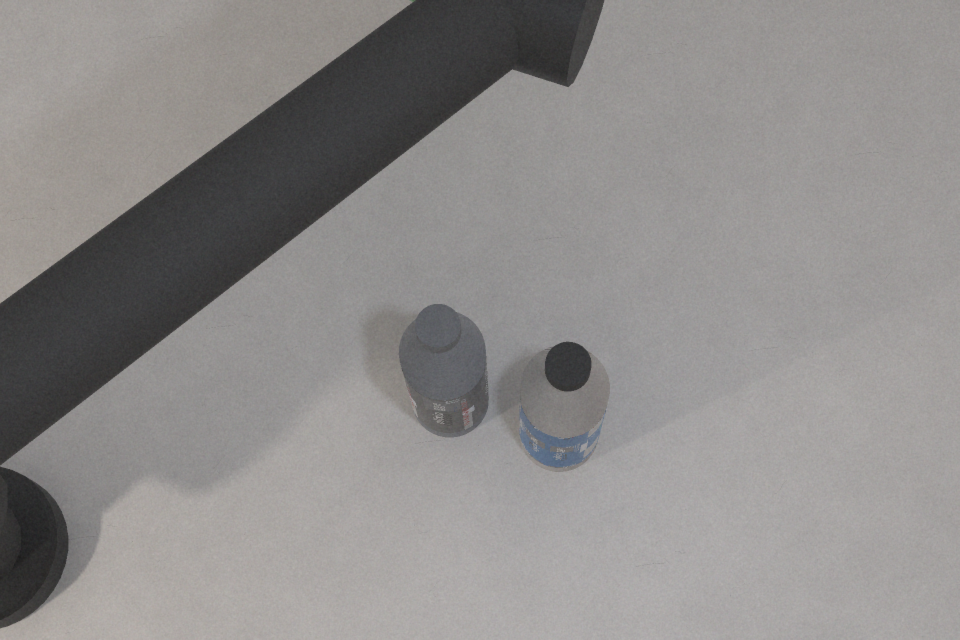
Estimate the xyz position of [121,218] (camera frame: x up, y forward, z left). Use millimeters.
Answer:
(58, 764, 204)

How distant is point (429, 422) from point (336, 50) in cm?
35.1

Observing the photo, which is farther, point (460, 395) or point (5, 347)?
point (460, 395)

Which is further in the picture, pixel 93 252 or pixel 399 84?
pixel 399 84

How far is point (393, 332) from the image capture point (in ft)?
3.532

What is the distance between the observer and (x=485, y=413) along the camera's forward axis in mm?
1050

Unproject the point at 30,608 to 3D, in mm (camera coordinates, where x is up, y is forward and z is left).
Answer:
(-214, 999, 334)

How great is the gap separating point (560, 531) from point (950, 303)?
0.363 metres

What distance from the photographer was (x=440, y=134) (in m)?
1.131

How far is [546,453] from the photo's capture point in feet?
3.235

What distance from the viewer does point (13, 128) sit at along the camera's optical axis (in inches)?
44.95

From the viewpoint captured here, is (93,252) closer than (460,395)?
Yes

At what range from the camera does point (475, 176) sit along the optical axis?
3.668ft

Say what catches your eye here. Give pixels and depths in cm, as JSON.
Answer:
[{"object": "bottle", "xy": [445, 371], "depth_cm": 90.8}]

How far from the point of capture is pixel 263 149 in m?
0.773

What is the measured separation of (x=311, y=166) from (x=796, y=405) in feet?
1.528

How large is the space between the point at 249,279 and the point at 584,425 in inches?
13.10

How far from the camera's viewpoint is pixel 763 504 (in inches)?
40.39
